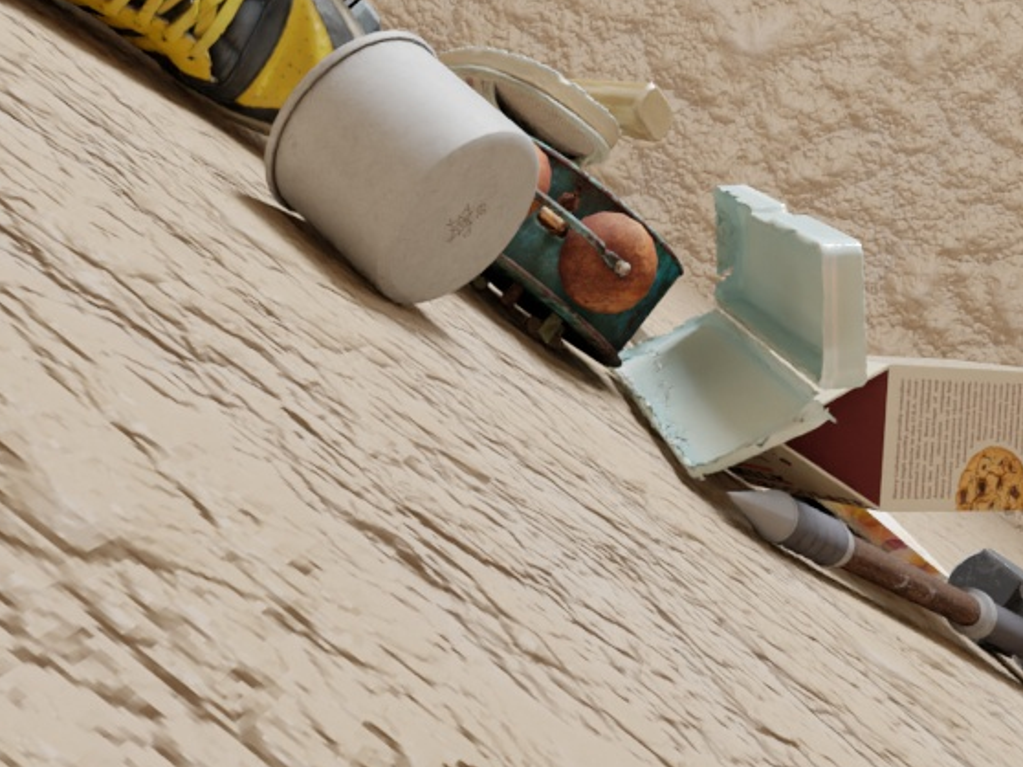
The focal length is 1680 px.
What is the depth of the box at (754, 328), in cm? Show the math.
Edges: (829, 225), (689, 474)
Actual size ~ 13.6 cm
Apparent size = sqrt((829 - 689)**2 + (474 - 225)**2) = 286 px
Depth = focal length * actual size / apparent size = 1680 * 13.6 / 286 = 79.9 cm
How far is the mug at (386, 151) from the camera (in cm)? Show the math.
Edges: (303, 79), (498, 257)
Actual size ~ 10.2 cm
Apparent size = sqrt((498 - 303)**2 + (257 - 79)**2) = 264 px
Depth = focal length * actual size / apparent size = 1680 * 10.2 / 264 = 64.9 cm
